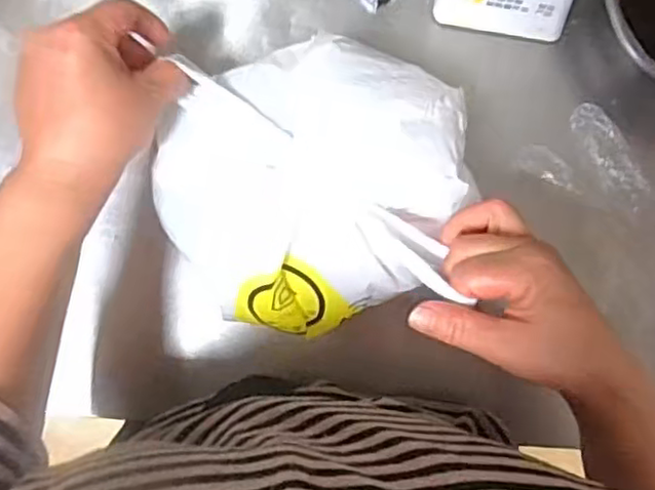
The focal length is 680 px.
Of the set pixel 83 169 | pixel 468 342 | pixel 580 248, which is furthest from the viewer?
pixel 580 248

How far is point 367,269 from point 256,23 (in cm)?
23.6

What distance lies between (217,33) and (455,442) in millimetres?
383

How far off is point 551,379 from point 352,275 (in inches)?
5.55

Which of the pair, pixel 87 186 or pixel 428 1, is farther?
pixel 428 1

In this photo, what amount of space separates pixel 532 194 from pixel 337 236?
173mm

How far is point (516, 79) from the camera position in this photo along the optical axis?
535 millimetres

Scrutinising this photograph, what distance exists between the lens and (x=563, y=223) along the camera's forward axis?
0.502 m

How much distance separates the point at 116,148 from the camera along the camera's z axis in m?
0.394

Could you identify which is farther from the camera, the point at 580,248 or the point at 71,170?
the point at 580,248

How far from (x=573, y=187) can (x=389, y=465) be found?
31.3 centimetres

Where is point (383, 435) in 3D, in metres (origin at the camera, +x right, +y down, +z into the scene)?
(0.026, 0.086, 0.302)

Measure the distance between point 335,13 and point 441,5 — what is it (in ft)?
0.272

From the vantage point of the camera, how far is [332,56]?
420mm

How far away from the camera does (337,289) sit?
431 millimetres

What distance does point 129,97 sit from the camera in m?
0.400

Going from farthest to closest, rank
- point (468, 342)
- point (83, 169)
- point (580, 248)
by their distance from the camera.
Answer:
point (580, 248), point (83, 169), point (468, 342)

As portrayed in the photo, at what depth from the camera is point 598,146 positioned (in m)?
0.513

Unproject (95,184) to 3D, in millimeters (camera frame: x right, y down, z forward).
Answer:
(-121, -32, 389)

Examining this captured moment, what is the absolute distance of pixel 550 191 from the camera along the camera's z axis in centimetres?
50.2

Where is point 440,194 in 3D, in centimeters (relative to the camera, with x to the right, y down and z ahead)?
(7.0, -3.1, 40.7)

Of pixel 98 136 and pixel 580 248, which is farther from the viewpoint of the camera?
pixel 580 248

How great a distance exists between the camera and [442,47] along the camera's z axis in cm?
53.5
